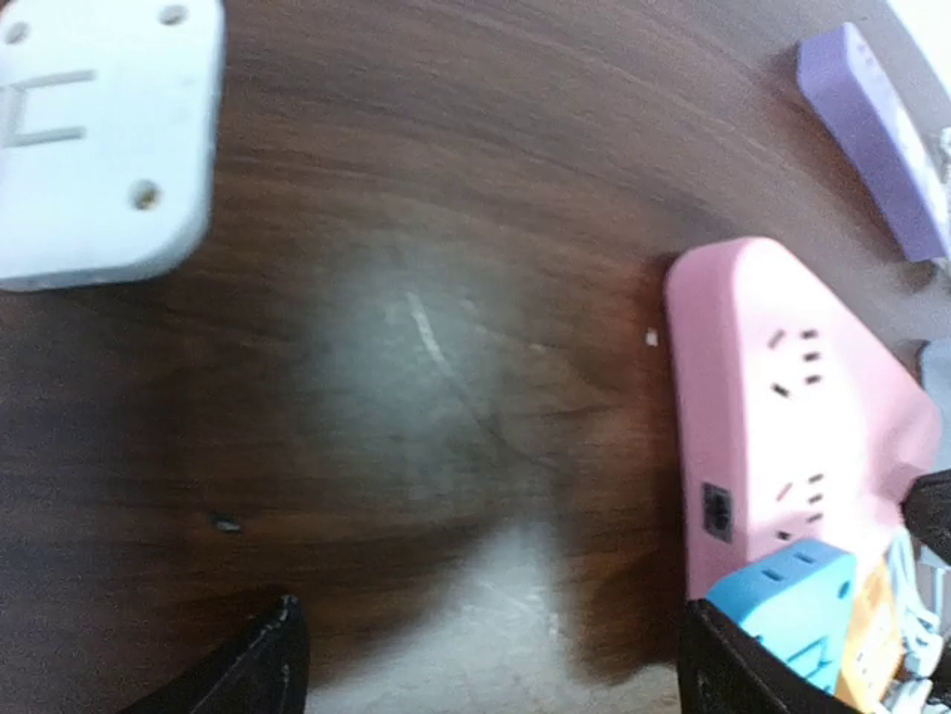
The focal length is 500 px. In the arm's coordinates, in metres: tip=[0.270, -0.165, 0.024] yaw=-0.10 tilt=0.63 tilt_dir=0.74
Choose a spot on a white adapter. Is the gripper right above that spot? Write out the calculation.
White adapter: pixel (110, 82)
Where the gripper would land: (455, 594)
Error right in the picture ≈ -0.079 m
Error up in the picture ≈ 0.107 m
Picture right, in the arm's axes = (cos(yaw), sin(yaw)) = (cos(-0.10), sin(-0.10)) = (0.995, -0.100)
Picture up, in the arm's axes = (-sin(yaw), cos(yaw)) = (0.100, 0.995)
Move = error right * picture right + error up * picture up = -0.079 * (0.995, -0.100) + 0.107 * (0.100, 0.995) = (-0.068, 0.114) m
Goal = tip + move = (0.270, -0.165) + (-0.068, 0.114) = (0.202, -0.051) m
Distance to move = sqrt((-0.068)^2 + 0.114^2) = 0.133 m
Lined up (within 0.02 m)? 0.133 >= 0.02, so no
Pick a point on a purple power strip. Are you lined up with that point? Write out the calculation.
Purple power strip: pixel (843, 82)
Where the gripper would land: (455, 594)
Error right in the picture ≈ 0.178 m
Error up in the picture ≈ 0.191 m
Picture right, in the arm's axes = (cos(yaw), sin(yaw)) = (cos(-0.10), sin(-0.10)) = (0.995, -0.100)
Picture up, in the arm's axes = (-sin(yaw), cos(yaw)) = (0.100, 0.995)
Move = error right * picture right + error up * picture up = 0.178 * (0.995, -0.100) + 0.191 * (0.100, 0.995) = (0.196, 0.172) m
Goal = tip + move = (0.270, -0.165) + (0.196, 0.172) = (0.466, 0.007) m
Distance to move = sqrt(0.196^2 + 0.172^2) = 0.261 m
Lined up (within 0.02 m)? 0.261 >= 0.02, so no
